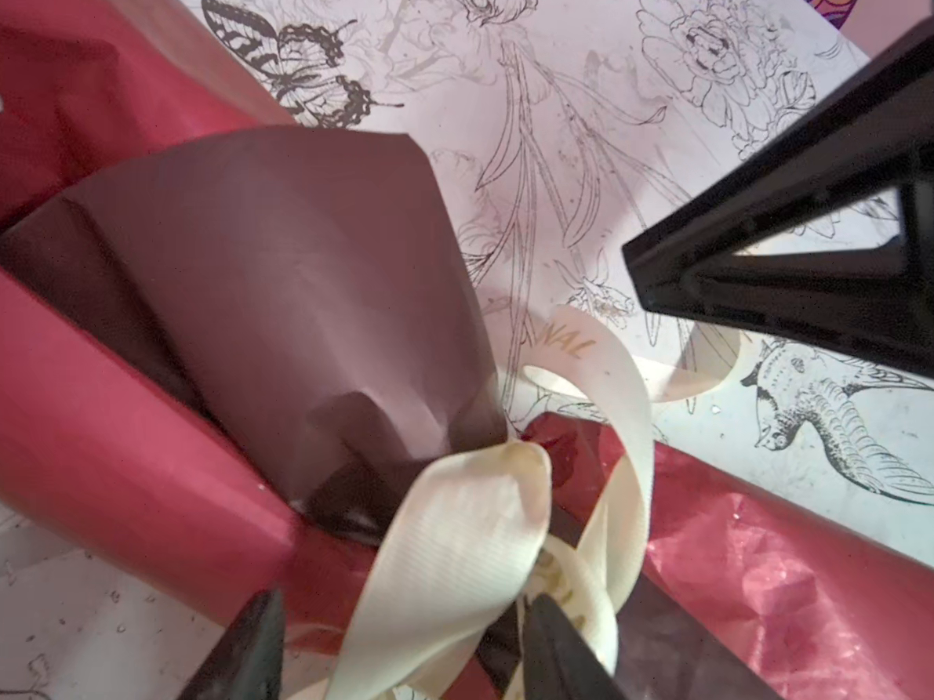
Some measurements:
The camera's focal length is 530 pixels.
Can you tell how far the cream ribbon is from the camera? 0.093 m.
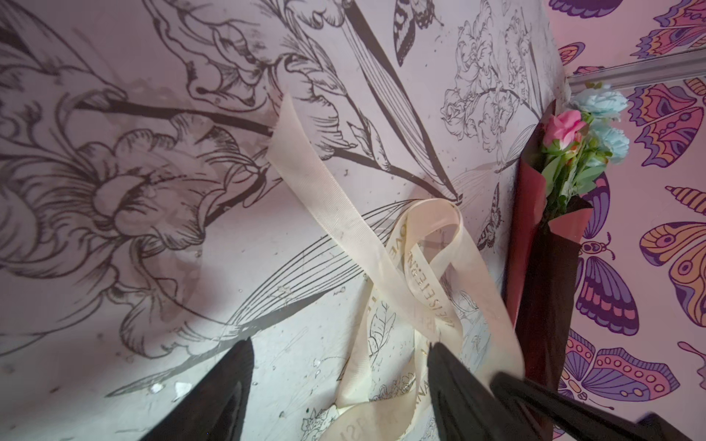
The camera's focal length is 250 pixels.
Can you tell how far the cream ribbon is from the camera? 0.185 m.
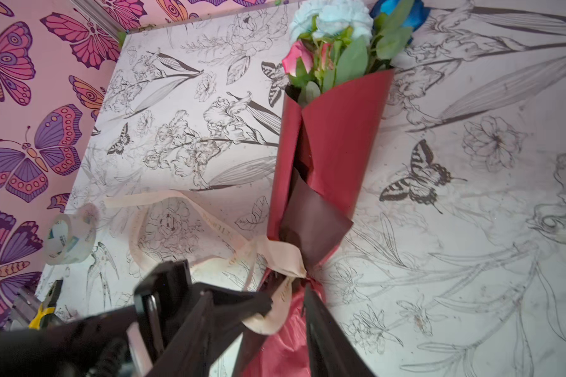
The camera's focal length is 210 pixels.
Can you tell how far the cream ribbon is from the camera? 0.227 m.
